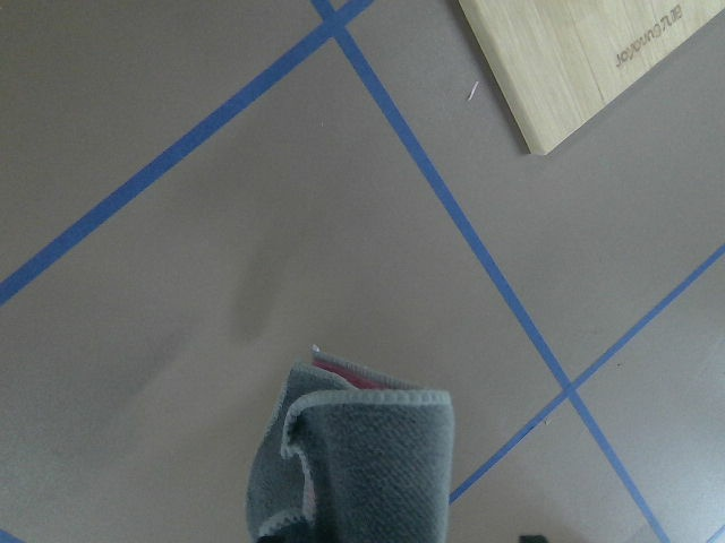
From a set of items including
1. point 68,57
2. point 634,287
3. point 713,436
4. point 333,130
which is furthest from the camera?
point 713,436

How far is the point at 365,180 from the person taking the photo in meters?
0.37

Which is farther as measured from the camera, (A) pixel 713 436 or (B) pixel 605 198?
(A) pixel 713 436

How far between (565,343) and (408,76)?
0.29 meters

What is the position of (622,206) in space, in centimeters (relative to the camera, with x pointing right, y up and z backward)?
(22.7, 6.0, -46.2)

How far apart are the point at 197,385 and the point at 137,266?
96 millimetres

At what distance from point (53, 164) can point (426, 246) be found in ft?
0.83

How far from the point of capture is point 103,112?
304 mm

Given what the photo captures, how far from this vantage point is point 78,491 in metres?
0.37

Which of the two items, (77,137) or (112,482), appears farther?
(112,482)

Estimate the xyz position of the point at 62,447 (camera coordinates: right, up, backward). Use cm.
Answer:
(-20.3, -11.7, -35.6)

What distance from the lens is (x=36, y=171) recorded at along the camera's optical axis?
302 mm

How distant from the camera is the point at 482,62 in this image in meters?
0.38

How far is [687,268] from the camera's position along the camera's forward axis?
51.6cm

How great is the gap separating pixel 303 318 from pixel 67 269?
156 millimetres

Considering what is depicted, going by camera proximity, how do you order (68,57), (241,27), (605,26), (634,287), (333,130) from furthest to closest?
(634,287), (605,26), (333,130), (241,27), (68,57)

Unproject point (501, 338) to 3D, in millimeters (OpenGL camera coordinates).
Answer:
(121, -56, -461)

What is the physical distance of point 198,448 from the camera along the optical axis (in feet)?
1.28

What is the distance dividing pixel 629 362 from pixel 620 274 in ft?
0.34

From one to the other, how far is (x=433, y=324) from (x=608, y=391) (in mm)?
230

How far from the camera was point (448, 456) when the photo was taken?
0.631 feet

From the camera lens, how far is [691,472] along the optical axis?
63.1 centimetres

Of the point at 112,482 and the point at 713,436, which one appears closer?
the point at 112,482
